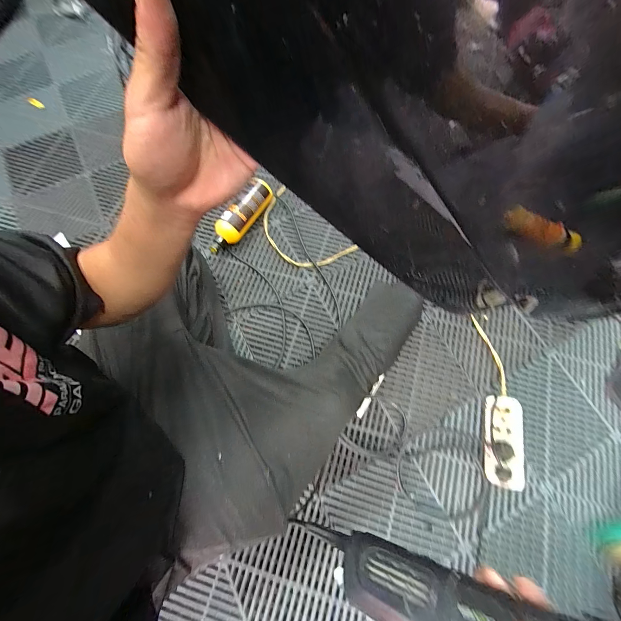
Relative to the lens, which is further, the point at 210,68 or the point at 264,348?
the point at 264,348

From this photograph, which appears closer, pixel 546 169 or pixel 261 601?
pixel 546 169

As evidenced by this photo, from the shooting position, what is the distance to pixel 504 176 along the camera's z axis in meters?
0.164

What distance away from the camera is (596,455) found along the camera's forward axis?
0.546 m

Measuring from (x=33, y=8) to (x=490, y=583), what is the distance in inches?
75.51

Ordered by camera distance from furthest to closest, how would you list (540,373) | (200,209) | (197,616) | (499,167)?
1. (540,373)
2. (197,616)
3. (200,209)
4. (499,167)

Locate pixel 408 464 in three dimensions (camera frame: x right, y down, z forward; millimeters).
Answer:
(194, 305, 537)

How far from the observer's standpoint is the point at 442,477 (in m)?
0.529

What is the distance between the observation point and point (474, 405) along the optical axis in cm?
57.6

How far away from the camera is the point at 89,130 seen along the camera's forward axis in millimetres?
791

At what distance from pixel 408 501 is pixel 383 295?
41.1 cm

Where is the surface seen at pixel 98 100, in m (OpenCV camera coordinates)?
(-0.653, -0.649, 0.837)

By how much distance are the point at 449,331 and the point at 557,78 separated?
1.870ft

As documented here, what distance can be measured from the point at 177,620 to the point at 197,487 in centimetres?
33.0

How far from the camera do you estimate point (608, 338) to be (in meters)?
0.617

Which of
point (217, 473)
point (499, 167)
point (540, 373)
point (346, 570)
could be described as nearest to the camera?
point (499, 167)

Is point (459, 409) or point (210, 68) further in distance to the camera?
point (459, 409)

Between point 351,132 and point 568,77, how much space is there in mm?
105

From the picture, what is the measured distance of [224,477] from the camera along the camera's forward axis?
0.354 metres

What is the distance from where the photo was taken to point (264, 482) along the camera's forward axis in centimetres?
34.7

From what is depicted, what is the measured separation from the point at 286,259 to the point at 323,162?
0.481 metres

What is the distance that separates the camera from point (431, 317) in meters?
0.633

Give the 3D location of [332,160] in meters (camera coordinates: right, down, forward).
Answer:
(0.016, -0.109, 0.196)
